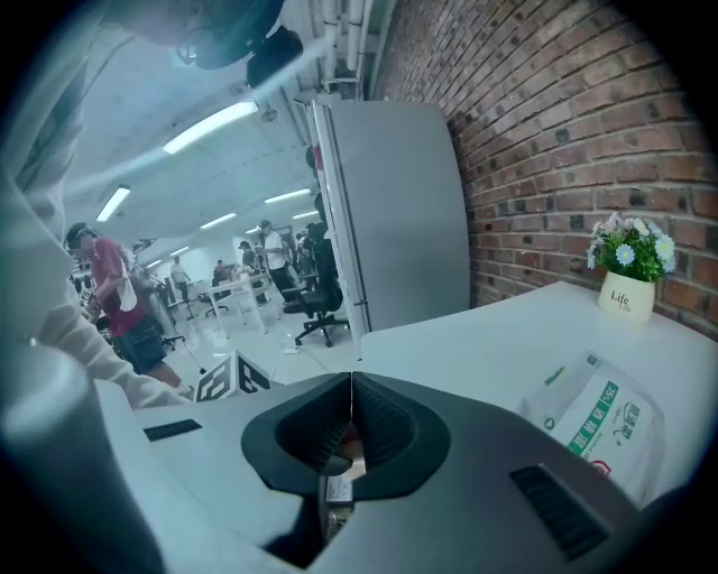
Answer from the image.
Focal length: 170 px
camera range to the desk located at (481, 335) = 9.2 inches
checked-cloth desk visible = false
